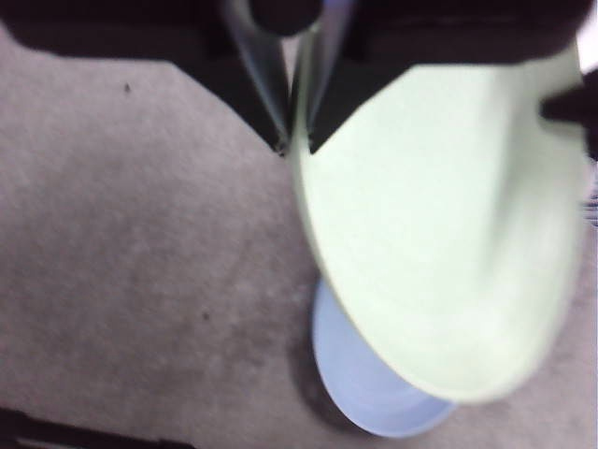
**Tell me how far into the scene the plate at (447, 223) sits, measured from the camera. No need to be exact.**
~179 mm

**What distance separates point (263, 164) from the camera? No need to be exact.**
~334 mm

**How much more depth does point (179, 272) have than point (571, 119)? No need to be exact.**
~97 mm

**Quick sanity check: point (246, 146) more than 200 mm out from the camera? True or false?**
true

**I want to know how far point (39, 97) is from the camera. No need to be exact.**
~265 mm

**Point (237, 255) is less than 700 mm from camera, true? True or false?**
true

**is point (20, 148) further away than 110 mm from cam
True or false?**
true

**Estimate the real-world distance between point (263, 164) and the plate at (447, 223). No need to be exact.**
~184 mm

